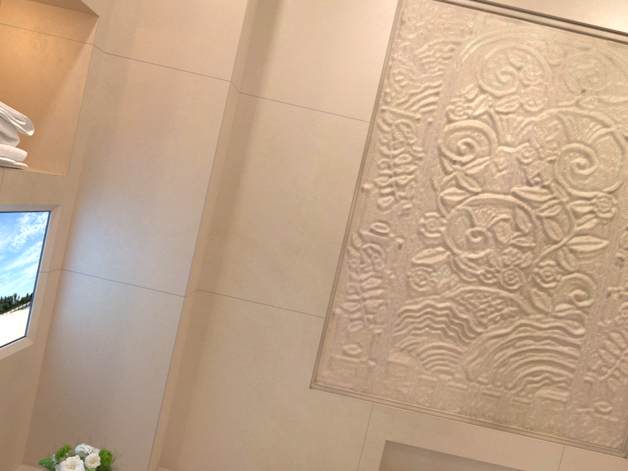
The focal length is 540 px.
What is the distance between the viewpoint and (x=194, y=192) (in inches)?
62.3

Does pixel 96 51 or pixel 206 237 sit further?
pixel 206 237

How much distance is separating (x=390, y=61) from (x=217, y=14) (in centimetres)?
55

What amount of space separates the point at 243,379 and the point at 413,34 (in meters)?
1.23

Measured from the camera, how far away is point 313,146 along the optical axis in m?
1.72

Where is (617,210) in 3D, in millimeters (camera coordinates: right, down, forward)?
(982, -82, 1757)

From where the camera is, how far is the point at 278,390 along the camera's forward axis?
69.5 inches

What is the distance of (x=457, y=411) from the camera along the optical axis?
5.88 feet

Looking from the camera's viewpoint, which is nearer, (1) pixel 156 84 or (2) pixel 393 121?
(1) pixel 156 84

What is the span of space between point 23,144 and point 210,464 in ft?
3.73

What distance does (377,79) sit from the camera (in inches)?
67.3

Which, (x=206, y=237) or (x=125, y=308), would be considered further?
(x=206, y=237)

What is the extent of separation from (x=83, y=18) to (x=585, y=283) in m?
1.71

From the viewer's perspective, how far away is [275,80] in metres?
1.71

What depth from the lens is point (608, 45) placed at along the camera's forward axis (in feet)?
5.67

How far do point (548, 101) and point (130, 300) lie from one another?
1.44 m

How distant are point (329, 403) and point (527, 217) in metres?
0.88

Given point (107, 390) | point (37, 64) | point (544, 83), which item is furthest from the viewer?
point (544, 83)

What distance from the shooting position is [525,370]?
1.79 m

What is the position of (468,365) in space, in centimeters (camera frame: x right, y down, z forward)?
(51, 43, 179)

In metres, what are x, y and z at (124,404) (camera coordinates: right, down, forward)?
(-0.56, 0.50, 1.62)

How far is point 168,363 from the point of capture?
5.28ft

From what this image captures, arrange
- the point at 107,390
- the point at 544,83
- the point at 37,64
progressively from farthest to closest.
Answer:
1. the point at 544,83
2. the point at 107,390
3. the point at 37,64
